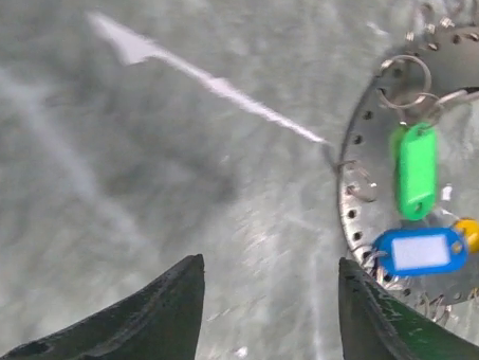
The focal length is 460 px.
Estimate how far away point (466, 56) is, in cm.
21.5
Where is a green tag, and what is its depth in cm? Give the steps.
Pixel: (417, 162)
Endpoints: (417, 124), (417, 219)
Span in the image = 219 − 124 = 95 px
Actual span ≈ 4.7 cm
Depth = focal length × actual span ÷ span in the image = 460 × 4.7 ÷ 95 = 22.8 cm
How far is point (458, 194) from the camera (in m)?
0.237
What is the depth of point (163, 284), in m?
0.115
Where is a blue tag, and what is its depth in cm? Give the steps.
Pixel: (426, 252)
Endpoints: (420, 229), (422, 274)
Span in the image = √((422 − 420)² + (274 − 229)²) = 45 px
Actual span ≈ 2.2 cm
Depth = focal length × actual span ÷ span in the image = 460 × 2.2 ÷ 45 = 22.5 cm
